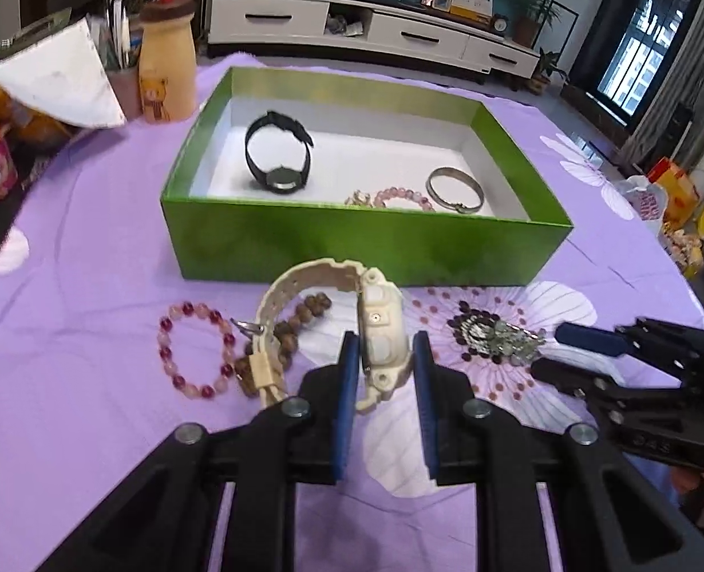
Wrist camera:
[request] What is the distance between the bear-printed bottle at (167, 60) and the TV cabinet at (373, 31), measured point to point?
[reply] 1683 millimeters
[request] For my depth test, please say which of the TV cabinet at (373, 31) and point (562, 237) is the farther object.
[reply] the TV cabinet at (373, 31)
[request] Can you tell me whether the cream watch at (379, 329) or the green box at (362, 246) is closer to the camera?
[reply] the cream watch
[request] Ranking point (502, 227) and the bear-printed bottle at (167, 60) by distance from the camera, which comes out farther?
[reply] the bear-printed bottle at (167, 60)
